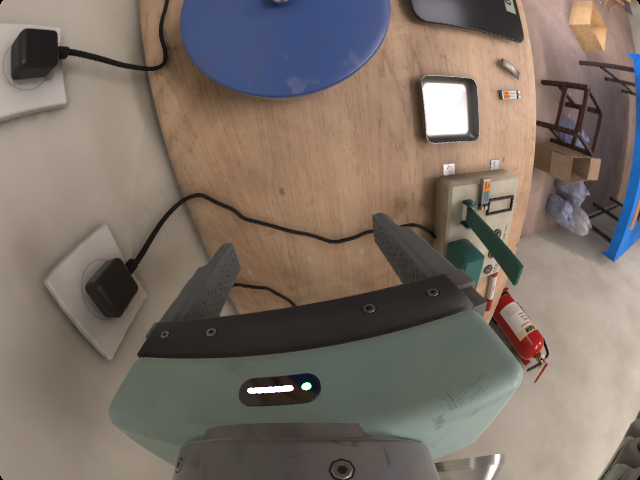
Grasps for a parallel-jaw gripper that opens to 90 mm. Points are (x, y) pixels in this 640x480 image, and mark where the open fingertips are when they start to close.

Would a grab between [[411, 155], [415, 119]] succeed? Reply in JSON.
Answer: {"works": false, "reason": "misses"}

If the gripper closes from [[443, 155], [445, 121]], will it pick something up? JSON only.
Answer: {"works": true}

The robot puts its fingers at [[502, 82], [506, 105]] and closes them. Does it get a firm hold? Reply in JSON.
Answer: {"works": true}

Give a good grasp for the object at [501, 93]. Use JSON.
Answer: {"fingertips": [[507, 82], [510, 105]]}

